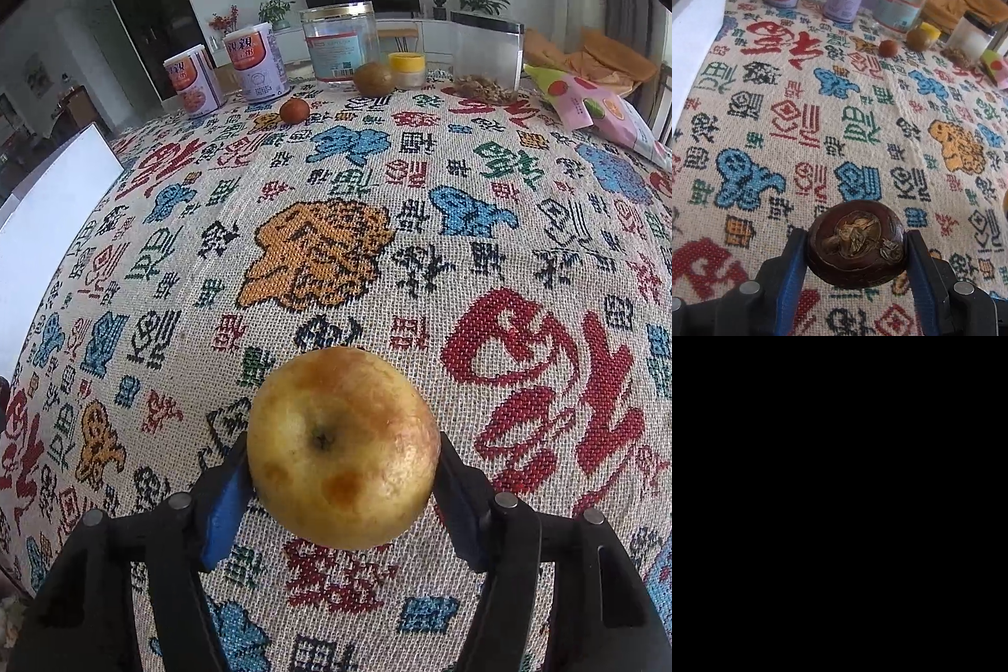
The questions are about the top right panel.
Q: What width must the gripper clear to close on the dark brown round fruit at (856,256) in centimeters? A rough figure will do.
A: 4 cm
Q: depth from camera for the patterned tablecloth at (858,122)
(Unit: centimeters) A rough figure will do.
A: 30 cm
Q: What's the distance to the dark brown round fruit at (856,256) from the camera position in centimeters? A rough figure will do.
A: 10 cm
